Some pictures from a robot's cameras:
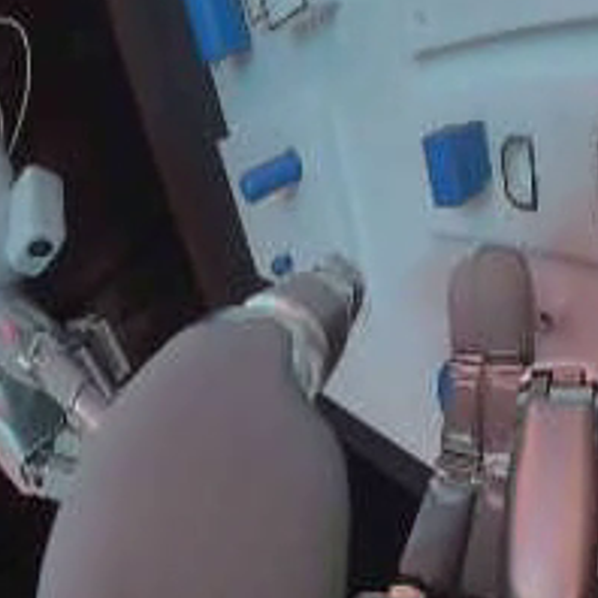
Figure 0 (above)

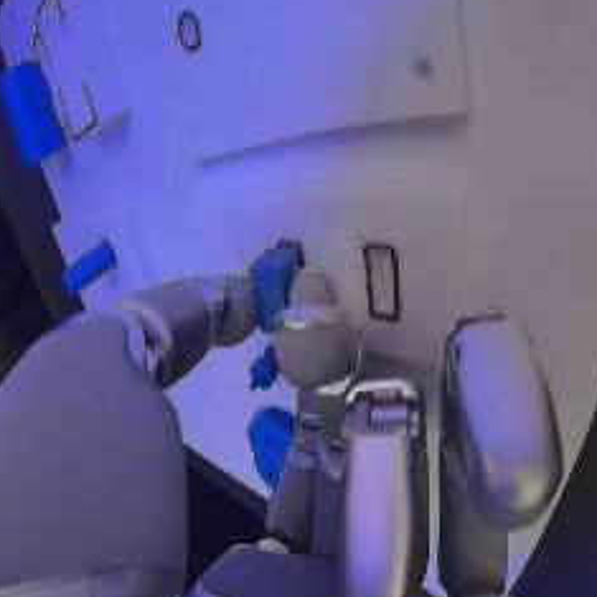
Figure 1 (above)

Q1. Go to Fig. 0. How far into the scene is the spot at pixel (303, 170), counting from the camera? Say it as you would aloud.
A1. Two hundred fifty-seven millimetres

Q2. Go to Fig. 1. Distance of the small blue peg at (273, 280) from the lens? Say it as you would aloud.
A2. One hundred twenty-two millimetres

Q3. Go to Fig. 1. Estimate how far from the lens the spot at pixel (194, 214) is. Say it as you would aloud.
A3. One hundred sixty-one millimetres

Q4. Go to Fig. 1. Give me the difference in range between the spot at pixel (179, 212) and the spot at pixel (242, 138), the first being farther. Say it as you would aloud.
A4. Forty-three millimetres

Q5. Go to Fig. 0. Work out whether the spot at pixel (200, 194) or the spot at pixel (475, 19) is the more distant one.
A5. The spot at pixel (200, 194)

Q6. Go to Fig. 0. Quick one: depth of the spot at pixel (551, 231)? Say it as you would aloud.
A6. One hundred thirty-two millimetres

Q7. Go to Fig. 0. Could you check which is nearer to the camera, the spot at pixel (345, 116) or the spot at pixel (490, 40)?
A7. The spot at pixel (490, 40)

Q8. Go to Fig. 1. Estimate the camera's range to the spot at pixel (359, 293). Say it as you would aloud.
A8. One hundred twenty-five millimetres

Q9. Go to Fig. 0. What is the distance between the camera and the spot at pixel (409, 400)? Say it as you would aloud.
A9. Two hundred sixty-eight millimetres

